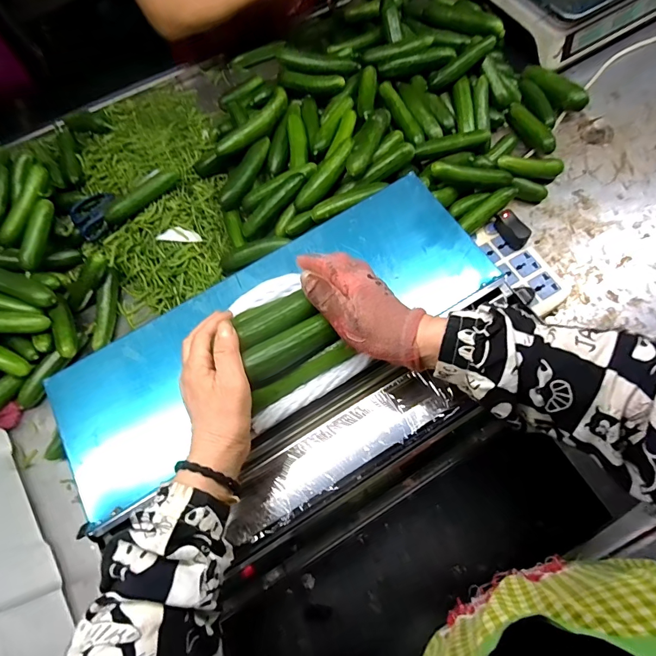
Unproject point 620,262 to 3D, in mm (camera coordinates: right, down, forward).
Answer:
(443, -100, 601)

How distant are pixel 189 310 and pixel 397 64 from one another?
1.828 ft

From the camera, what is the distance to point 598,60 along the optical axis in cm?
72.6

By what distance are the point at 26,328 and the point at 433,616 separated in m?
0.631

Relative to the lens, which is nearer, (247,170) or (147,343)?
(147,343)

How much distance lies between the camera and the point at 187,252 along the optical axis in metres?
0.630

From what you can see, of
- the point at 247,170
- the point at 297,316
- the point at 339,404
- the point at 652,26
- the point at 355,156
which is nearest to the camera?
the point at 297,316

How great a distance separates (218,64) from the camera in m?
0.804

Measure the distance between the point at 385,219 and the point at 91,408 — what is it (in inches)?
15.23

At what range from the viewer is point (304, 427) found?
42.1cm

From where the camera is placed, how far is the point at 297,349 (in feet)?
1.182

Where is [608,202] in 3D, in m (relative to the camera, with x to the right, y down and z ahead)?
(0.450, -0.202, 0.636)

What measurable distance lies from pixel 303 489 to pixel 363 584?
117mm

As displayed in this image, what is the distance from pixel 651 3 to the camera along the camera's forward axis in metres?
0.704

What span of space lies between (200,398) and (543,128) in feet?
2.246

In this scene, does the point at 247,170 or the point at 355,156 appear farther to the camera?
the point at 247,170

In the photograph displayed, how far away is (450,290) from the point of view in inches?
17.17

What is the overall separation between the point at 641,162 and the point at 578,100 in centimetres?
14.6

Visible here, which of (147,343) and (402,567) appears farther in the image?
(147,343)

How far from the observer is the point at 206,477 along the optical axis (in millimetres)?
306

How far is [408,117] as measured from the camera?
649 millimetres

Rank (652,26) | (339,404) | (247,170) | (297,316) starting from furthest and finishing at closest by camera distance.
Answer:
(652,26) > (247,170) > (339,404) > (297,316)

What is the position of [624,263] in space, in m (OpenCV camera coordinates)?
(0.449, -0.097, 0.601)
